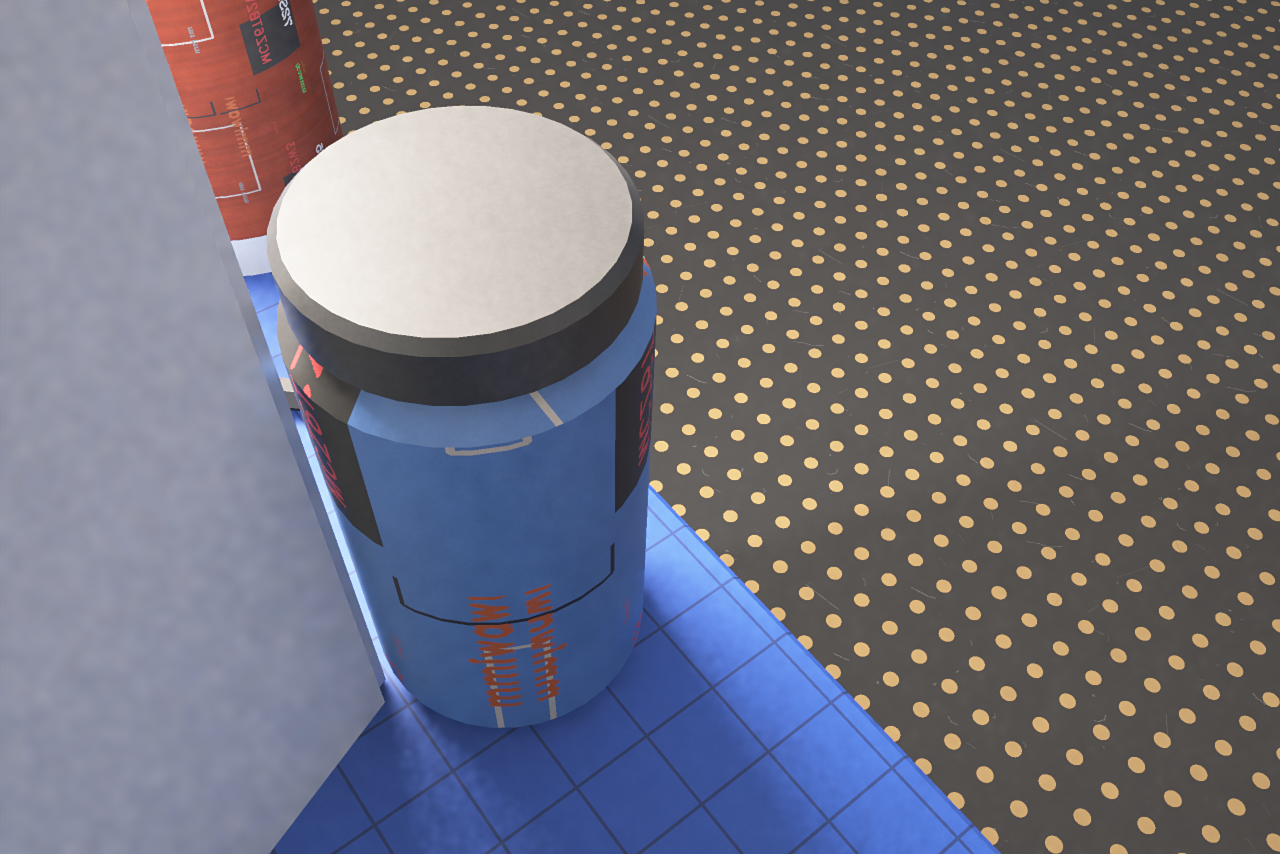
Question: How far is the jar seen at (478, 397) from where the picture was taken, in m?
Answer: 0.167 metres.

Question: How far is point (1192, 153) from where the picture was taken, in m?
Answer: 1.747 metres.

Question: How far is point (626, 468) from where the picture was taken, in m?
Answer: 0.202 metres.

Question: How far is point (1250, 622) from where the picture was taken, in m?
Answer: 1.215 metres.

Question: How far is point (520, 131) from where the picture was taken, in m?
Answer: 0.190 metres.

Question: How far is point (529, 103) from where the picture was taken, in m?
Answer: 1.793 metres.

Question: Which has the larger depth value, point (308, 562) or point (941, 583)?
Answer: Point (941, 583).

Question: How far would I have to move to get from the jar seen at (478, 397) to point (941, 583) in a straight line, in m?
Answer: 1.146 metres.

